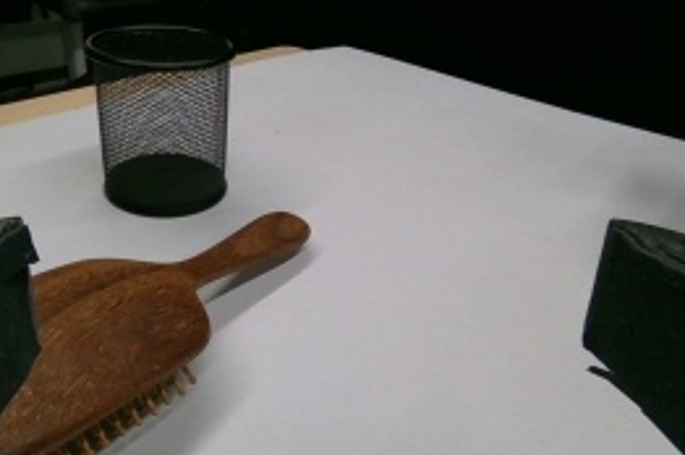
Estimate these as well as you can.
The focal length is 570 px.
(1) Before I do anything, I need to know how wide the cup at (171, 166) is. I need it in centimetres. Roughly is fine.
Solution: about 8 centimetres
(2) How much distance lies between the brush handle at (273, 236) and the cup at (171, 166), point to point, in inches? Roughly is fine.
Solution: about 3 inches
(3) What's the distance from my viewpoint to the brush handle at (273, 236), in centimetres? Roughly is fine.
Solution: about 31 centimetres
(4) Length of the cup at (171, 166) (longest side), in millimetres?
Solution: about 127 millimetres
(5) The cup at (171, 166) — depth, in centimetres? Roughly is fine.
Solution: about 35 centimetres
